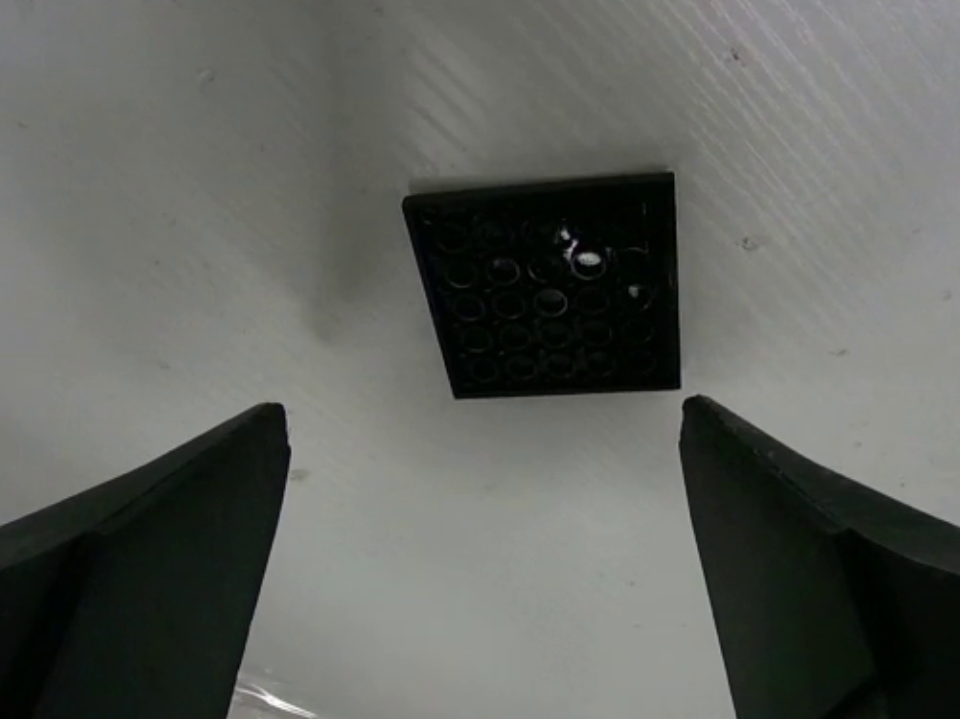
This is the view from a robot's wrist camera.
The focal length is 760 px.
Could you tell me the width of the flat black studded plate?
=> 4.8cm.
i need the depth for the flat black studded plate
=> 14.3cm.
